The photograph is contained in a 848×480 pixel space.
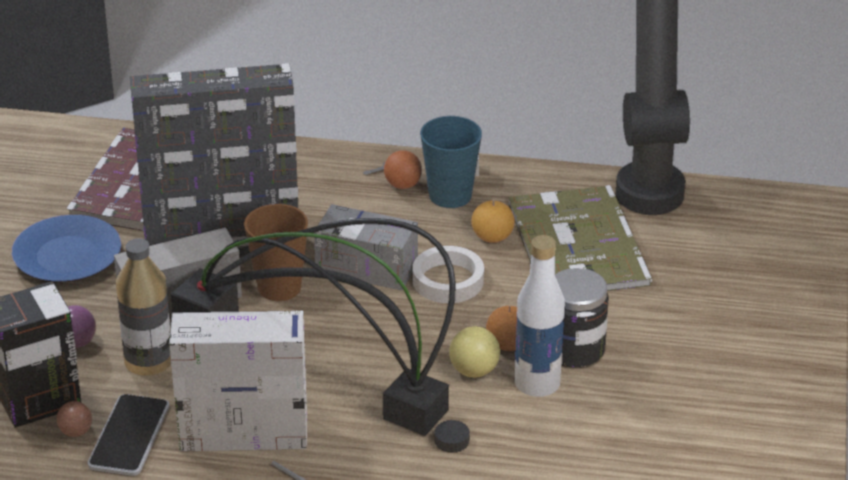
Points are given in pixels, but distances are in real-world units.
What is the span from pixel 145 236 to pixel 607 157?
6.289 feet

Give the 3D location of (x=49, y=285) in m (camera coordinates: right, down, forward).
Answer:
(-0.478, 0.058, 2.798)

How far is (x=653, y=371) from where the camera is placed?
291.3cm

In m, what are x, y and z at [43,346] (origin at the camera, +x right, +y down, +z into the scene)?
(-0.480, 0.134, 2.768)

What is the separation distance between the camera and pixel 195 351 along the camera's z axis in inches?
105.82

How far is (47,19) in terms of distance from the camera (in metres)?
4.770

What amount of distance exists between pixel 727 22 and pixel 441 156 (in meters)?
2.261

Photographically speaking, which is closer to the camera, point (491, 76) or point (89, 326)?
point (89, 326)

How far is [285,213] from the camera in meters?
3.023

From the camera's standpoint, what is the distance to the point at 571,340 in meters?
2.885

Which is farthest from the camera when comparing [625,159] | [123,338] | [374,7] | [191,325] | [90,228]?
[374,7]

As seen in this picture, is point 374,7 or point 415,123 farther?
point 374,7

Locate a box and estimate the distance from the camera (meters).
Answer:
[239, 380], 2.718 meters

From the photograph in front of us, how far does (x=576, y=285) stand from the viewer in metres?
2.879

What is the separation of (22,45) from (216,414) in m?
2.209

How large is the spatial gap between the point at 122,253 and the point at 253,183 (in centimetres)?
20.6

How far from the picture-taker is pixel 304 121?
490.8 centimetres

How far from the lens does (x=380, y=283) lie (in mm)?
3054
